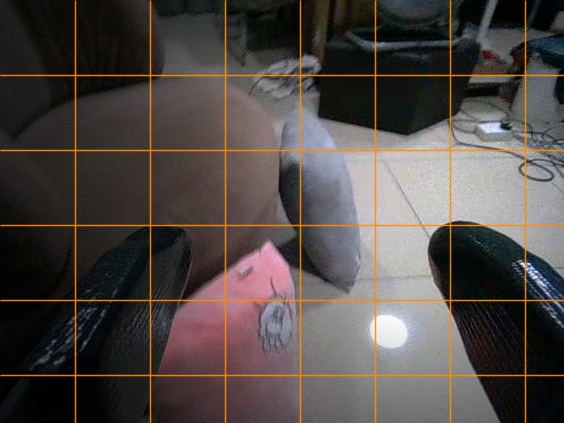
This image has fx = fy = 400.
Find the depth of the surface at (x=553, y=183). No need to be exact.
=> The range from the camera to the surface at (x=553, y=183) is 130 cm.
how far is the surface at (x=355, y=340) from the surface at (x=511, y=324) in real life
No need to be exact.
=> The estimated distance from the surface at (x=355, y=340) to the surface at (x=511, y=324) is 82 cm.
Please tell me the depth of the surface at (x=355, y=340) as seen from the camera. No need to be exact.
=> The surface at (x=355, y=340) appears at a camera distance of 85 cm.
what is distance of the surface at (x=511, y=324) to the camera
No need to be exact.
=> From where the picture was taken, the surface at (x=511, y=324) is about 7 cm away.
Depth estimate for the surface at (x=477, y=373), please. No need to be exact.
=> The surface at (x=477, y=373) has a depth from the camera of 8 cm.
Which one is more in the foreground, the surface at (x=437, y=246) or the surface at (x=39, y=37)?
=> Checking the surface at (x=437, y=246) against the surface at (x=39, y=37), the one with less depth is the surface at (x=437, y=246).
